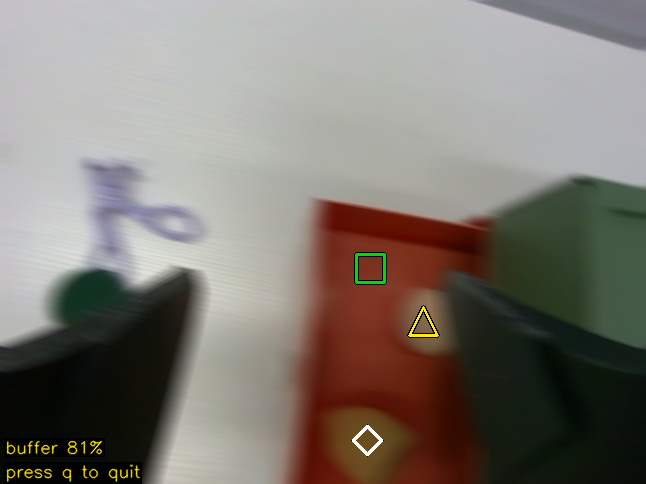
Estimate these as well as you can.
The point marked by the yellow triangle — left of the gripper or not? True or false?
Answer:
False
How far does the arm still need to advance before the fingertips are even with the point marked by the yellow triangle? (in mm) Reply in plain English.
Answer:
To be level with the point marked by the yellow triangle, the gripper must still advance 47 millimetres.
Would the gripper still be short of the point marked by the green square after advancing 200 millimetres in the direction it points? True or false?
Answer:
False
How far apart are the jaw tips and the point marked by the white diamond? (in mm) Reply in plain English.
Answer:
Measured at the fingertips, my distance to the point marked by the white diamond is 144 millimetres.
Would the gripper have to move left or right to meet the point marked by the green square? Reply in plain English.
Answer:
Relative to my fingers, the point marked by the green square is on my right.
